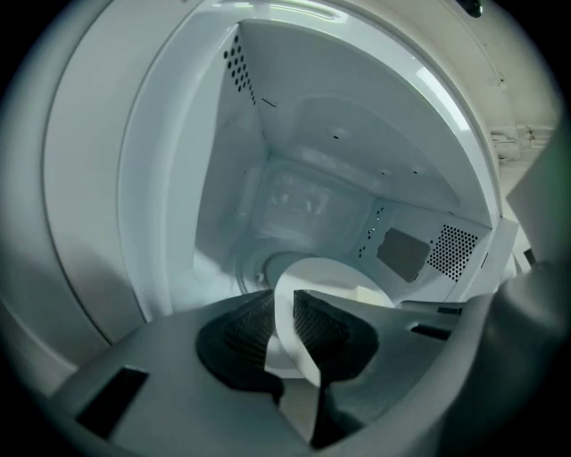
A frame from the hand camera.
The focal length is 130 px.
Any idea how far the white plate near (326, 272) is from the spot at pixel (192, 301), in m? approximately 0.135 m
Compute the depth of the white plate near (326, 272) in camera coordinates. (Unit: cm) approximately 14.9 cm
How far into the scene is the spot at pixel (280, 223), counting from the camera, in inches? approximately 12.1 in
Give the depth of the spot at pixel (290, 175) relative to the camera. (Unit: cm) approximately 27.6 cm
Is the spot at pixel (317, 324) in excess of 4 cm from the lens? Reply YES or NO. YES
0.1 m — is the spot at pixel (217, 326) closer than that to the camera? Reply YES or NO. YES
